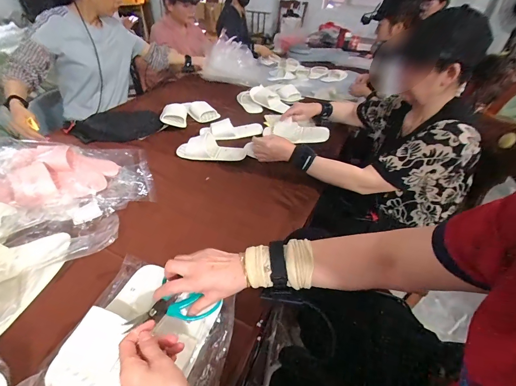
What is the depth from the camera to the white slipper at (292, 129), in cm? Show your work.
Edge pixels: (264, 123), (329, 135)
Real size across the view ~ 23.6 cm
Size in pixels = sqrt((329 - 264)**2 + (135 - 123)**2) = 66 px
Focal length ~ 280 px
Depth = focal length * real size / size in pixels = 280 * 23.6 / 66 = 100.1 cm
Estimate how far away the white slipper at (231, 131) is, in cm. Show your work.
Edge pixels: (200, 129), (262, 129)
Real size across the view ~ 23.6 cm
Size in pixels = 262 - 200 = 62 px
Depth = focal length * real size / size in pixels = 280 * 23.6 / 62 = 106.6 cm
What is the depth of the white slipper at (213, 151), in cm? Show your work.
Edge pixels: (176, 150), (246, 151)
Real size across the view ~ 23.4 cm
Size in pixels = sqrt((246 - 176)**2 + (151 - 150)**2) = 70 px
Depth = focal length * real size / size in pixels = 280 * 23.4 / 70 = 93.6 cm
